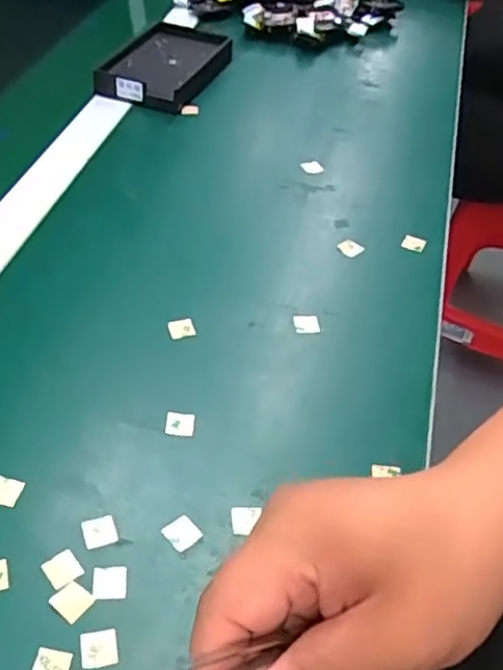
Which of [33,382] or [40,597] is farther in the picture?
[33,382]

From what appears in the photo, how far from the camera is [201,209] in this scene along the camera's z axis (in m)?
0.51

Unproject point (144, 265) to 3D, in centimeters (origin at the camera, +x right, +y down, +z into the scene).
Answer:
(-7.5, -4.9, 46.3)

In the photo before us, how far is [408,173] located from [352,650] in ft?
1.53

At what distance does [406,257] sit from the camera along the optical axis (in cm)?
50.1

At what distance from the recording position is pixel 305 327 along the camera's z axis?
1.429 feet

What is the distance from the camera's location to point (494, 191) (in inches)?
46.84

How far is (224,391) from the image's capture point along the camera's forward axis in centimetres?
39.3

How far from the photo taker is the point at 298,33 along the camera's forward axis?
2.469 ft

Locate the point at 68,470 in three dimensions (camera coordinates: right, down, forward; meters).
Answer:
(-0.099, 0.073, 0.346)

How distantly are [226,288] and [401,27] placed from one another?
53.1cm

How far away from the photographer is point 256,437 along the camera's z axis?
0.37 m

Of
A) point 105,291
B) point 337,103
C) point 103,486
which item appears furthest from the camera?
point 337,103

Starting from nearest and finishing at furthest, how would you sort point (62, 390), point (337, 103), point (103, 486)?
point (103, 486), point (62, 390), point (337, 103)

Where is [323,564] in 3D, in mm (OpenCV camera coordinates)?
(23, 75, 212)

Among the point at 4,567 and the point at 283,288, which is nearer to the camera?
the point at 4,567

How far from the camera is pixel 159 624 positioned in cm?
29.0

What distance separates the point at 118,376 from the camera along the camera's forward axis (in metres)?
0.40

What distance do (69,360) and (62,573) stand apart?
144 millimetres

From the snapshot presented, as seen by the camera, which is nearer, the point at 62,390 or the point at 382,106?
the point at 62,390

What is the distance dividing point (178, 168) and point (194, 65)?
187 millimetres

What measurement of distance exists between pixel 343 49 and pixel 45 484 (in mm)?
620

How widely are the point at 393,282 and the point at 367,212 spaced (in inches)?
3.34
